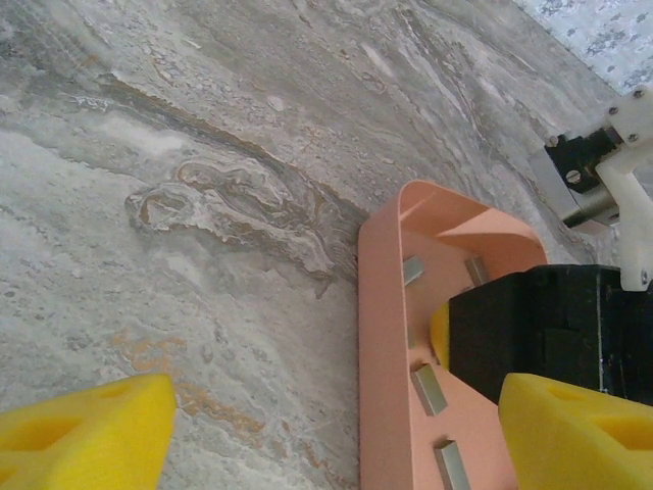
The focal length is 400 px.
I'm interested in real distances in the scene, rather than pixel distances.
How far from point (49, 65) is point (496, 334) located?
0.741 feet

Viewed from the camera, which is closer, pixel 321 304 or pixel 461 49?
pixel 321 304

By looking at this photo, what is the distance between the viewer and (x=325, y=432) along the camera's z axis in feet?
0.609

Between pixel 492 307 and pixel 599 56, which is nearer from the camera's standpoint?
pixel 492 307

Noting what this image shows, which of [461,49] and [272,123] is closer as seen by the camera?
[272,123]

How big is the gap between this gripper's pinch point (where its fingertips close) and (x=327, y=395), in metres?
0.106

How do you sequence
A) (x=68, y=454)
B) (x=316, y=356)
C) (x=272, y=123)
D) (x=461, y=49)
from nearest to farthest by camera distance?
(x=68, y=454) → (x=316, y=356) → (x=272, y=123) → (x=461, y=49)

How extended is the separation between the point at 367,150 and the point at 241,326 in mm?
147

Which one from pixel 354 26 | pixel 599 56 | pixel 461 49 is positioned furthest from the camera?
pixel 599 56

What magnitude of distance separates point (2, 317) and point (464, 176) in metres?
0.298

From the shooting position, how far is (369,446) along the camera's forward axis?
0.183m

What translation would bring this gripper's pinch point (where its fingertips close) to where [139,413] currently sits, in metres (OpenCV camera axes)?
(-0.039, -0.002, -0.015)

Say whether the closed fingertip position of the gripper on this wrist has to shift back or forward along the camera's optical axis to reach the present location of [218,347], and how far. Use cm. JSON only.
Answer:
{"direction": "forward", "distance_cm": 7.8}

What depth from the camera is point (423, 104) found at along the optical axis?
32.2 centimetres

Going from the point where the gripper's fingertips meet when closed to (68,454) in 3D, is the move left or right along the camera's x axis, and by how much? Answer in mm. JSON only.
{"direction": "left", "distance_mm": 40}

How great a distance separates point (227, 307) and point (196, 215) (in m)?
0.045

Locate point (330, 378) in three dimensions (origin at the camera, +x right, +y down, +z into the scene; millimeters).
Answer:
(-1, 65, 196)

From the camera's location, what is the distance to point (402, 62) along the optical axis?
0.325 m

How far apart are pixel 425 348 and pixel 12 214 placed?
0.677 feet

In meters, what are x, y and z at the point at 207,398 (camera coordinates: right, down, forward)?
(-0.050, 0.062, 0.162)

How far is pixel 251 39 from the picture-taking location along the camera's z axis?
0.241 m

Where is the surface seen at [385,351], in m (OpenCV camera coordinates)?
(0.025, 0.050, 0.187)

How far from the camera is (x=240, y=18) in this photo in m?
0.241

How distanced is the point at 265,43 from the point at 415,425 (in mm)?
239

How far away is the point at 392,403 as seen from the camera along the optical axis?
0.175 metres

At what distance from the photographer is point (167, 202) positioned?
180 mm

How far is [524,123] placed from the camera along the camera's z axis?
417 millimetres
